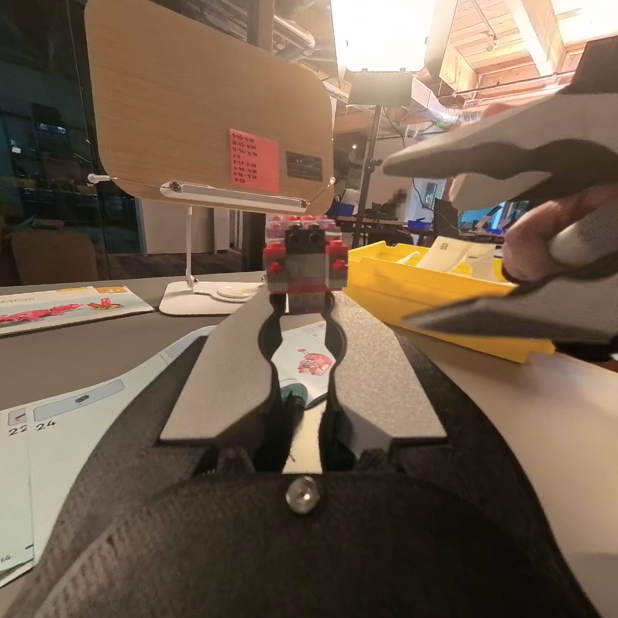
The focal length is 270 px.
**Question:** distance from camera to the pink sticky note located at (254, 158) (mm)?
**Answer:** Roughly 413 millimetres.

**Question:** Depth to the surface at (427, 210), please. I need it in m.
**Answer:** It's about 4.695 metres away.

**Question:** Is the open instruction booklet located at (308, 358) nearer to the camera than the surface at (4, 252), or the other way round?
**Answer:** The open instruction booklet located at (308, 358).

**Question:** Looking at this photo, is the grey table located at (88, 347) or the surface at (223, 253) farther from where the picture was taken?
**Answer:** The surface at (223, 253) is more distant.

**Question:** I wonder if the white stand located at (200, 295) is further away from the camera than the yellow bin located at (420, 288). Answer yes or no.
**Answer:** Yes.

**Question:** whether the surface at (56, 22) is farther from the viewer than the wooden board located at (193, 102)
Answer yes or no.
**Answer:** Yes.

